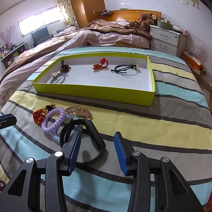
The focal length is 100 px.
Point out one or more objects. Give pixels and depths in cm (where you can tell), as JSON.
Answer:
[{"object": "black band", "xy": [95, 138]}, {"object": "purple coil", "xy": [53, 119]}, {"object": "red tie", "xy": [38, 116]}, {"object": "pink sparkly clip", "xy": [79, 112], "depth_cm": 16.5}, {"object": "striped tabletop", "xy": [154, 124], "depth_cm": 14.3}, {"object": "green tray", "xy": [90, 93], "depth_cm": 17.5}]

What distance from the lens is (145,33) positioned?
926 millimetres

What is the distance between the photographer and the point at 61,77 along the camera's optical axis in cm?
25.0

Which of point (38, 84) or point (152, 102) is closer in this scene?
point (152, 102)

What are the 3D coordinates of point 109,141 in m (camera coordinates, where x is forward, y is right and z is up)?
(0.133, 0.006, -0.049)

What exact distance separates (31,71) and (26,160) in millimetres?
713

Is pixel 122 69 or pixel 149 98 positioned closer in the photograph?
pixel 149 98

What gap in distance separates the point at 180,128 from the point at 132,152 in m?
0.112

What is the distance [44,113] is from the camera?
0.546 feet

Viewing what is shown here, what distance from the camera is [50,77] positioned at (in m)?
0.263

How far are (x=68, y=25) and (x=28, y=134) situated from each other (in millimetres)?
3006

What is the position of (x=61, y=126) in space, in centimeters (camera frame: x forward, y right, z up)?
(15.3, -7.3, -3.4)

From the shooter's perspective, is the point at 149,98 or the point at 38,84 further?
the point at 38,84

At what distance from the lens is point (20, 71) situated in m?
0.492

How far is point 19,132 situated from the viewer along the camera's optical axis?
0.481ft

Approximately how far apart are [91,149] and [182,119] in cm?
15.9

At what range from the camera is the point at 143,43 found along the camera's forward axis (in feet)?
3.162

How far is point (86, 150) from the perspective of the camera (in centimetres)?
12.7
